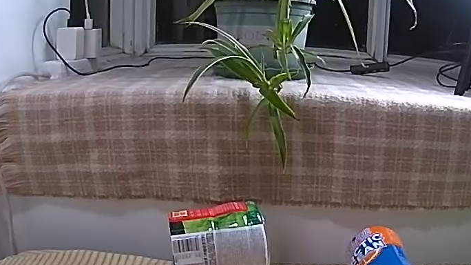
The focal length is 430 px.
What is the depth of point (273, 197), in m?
0.509
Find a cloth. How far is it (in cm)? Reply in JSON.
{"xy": [376, 141], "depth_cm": 48.2}
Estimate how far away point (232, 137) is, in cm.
48.0
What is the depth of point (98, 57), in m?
0.680
